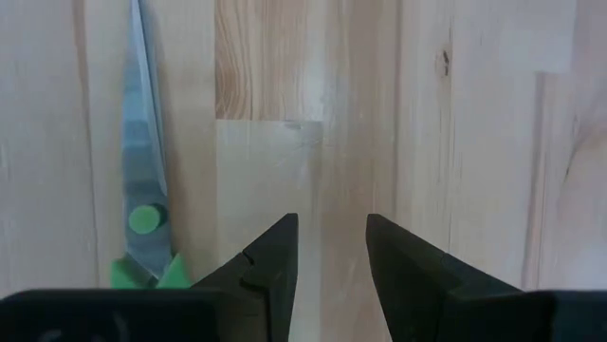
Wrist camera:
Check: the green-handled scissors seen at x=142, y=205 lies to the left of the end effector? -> Yes
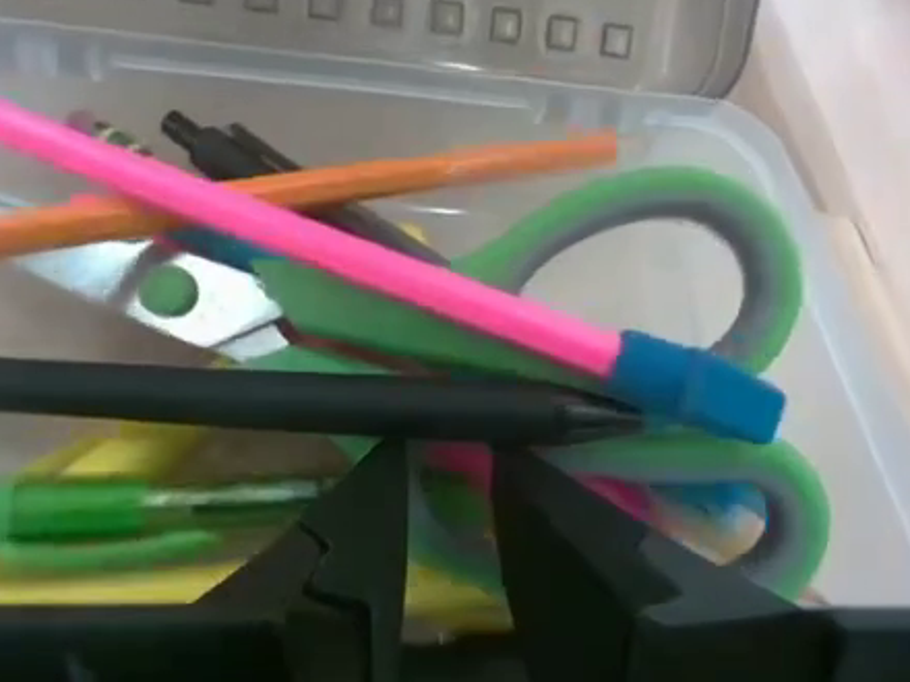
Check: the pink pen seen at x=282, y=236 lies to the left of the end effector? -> Yes
